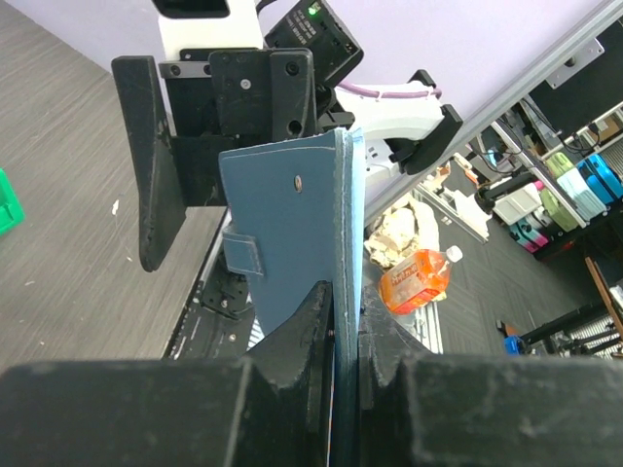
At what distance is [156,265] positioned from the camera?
9.34 inches

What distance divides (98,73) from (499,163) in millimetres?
889

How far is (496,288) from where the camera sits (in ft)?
11.765

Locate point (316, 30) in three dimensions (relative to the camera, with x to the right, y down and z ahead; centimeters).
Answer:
(0.4, -14.6, 30.4)

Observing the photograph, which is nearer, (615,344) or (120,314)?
(120,314)

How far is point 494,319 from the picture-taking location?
10.479ft

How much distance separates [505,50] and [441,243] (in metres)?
0.685

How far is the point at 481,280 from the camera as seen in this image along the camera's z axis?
3.469 m

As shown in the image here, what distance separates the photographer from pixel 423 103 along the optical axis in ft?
1.651

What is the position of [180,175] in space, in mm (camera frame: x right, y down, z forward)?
(-85, -38, 284)

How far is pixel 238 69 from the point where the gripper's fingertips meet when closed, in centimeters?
16.0

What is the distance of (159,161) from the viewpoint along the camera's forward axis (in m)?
0.244

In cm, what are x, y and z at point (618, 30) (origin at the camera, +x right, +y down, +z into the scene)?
(60.6, -40.2, 77.4)

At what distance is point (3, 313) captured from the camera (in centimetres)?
48.6

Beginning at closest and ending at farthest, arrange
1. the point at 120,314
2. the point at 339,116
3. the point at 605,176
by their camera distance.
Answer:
the point at 339,116
the point at 120,314
the point at 605,176

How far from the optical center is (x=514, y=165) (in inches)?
39.67

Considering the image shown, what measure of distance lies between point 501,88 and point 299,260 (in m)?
0.758

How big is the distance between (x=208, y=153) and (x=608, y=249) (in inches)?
212.86

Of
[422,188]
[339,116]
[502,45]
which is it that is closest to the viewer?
[339,116]

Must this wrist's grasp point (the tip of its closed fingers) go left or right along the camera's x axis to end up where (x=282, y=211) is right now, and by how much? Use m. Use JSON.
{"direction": "left", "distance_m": 0.022}

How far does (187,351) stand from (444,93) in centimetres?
63.3

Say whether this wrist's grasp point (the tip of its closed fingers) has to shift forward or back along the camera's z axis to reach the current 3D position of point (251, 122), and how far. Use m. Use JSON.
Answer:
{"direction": "forward", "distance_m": 0.114}

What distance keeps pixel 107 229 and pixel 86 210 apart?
0.038m

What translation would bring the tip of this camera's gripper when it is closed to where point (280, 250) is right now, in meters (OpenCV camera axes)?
(-0.023, -0.012, 0.027)

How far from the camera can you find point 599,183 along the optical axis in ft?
13.145

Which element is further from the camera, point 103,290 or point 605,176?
point 605,176

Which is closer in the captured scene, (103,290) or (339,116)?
(339,116)
